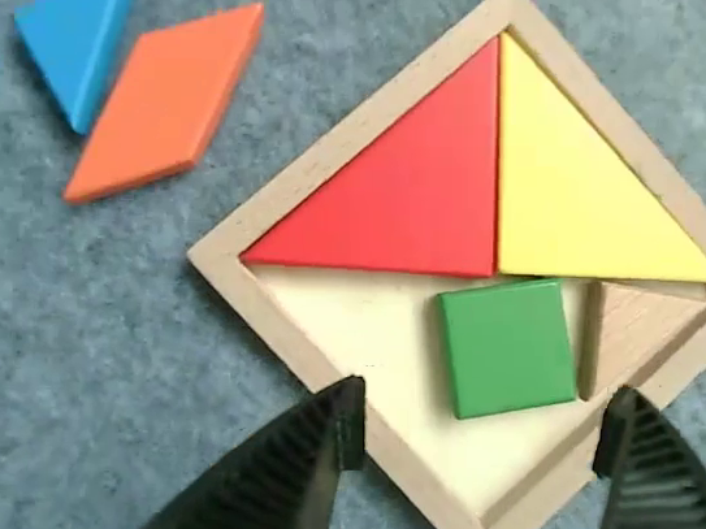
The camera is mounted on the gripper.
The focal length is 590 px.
How much jaw opening does the green square require?
roughly 1.4 in
The blue triangle near x=77, y=37 — depth?
roughly 5.9 in
depth of the red triangle near x=408, y=186
roughly 6.3 in
What's the distance between the red triangle near x=408, y=186 and the small pale-brown triangle near x=636, y=330?
roughly 3.1 in
